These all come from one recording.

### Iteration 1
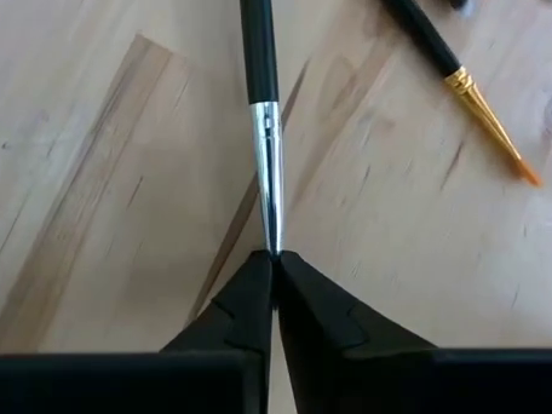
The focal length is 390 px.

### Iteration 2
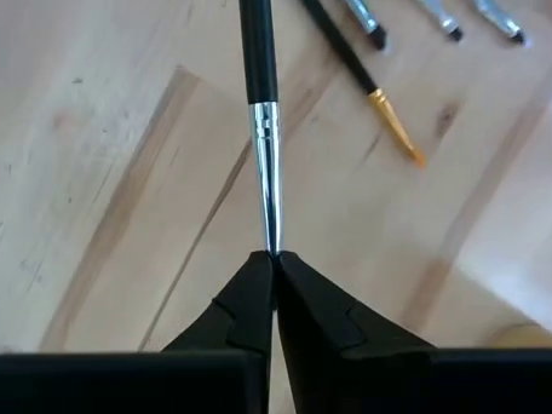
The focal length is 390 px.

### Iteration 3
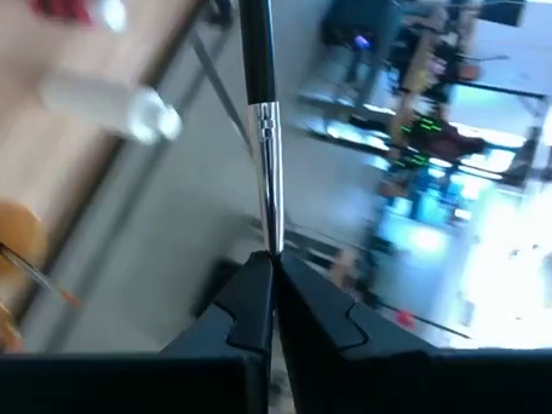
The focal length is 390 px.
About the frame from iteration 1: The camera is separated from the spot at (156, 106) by 95 millimeters.

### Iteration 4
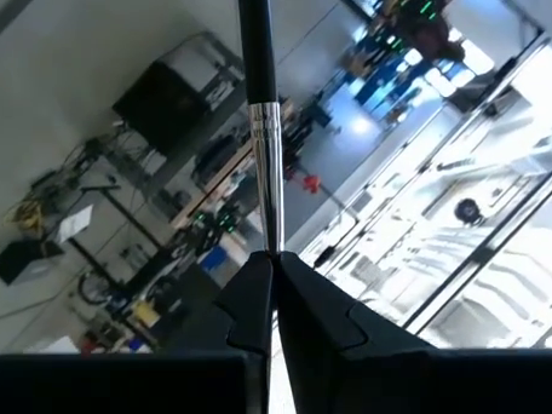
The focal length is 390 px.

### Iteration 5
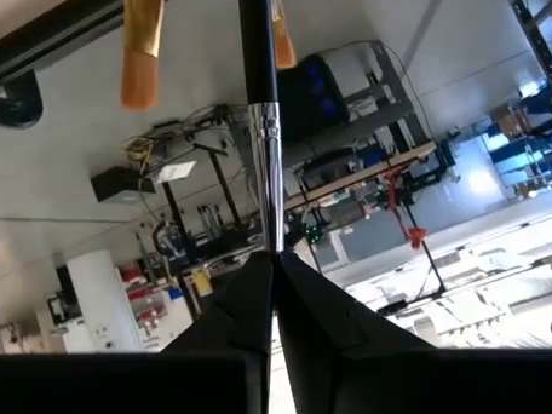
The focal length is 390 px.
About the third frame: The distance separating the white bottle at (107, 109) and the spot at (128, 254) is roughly 1718 millimeters.
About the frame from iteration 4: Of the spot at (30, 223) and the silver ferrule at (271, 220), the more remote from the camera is the spot at (30, 223).
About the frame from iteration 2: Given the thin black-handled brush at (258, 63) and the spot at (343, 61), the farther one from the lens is the spot at (343, 61).
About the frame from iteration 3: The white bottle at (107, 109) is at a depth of 371 millimeters.
